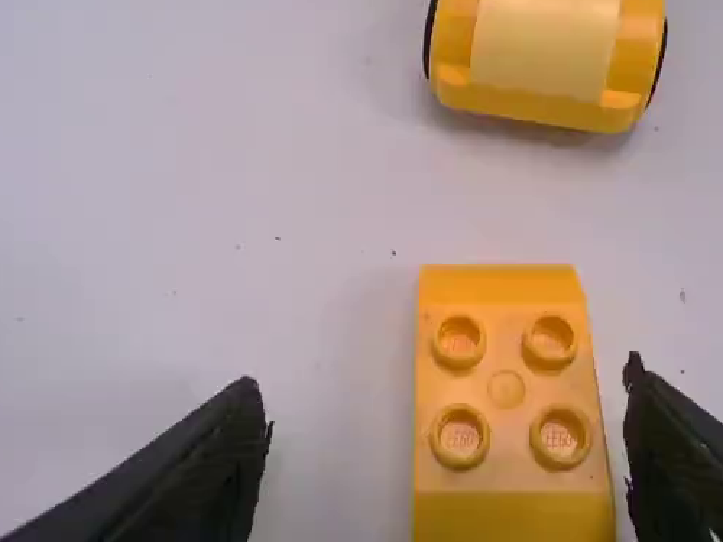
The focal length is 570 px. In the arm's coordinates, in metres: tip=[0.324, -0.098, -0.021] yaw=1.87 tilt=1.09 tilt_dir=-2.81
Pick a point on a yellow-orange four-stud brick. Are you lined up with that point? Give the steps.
Yellow-orange four-stud brick: pixel (506, 388)
Going straight down, the gripper lands at: (446, 405)
Error right in the image ≈ 0.011 m
Error up in the image ≈ 0.002 m
Image right, in the arm's axes = (cos(yaw), sin(yaw)) = (cos(1.87), sin(1.87)) = (-0.295, 0.956)
Image up, in the arm's axes = (-sin(yaw), cos(yaw)) = (-0.956, -0.295)
Move = error right × image right + error up × image up = 0.011 × (-0.295, 0.956) + 0.002 × (-0.956, -0.295) = (-0.005, 0.010) m
Goal = tip + move = (0.324, -0.098) + (-0.005, 0.010) = (0.319, -0.088) m
Length of the move = √((-0.005)² + 0.010²) = 0.011 m
Lined up (within 0.02 m)? 0.011 < 0.02, so yes
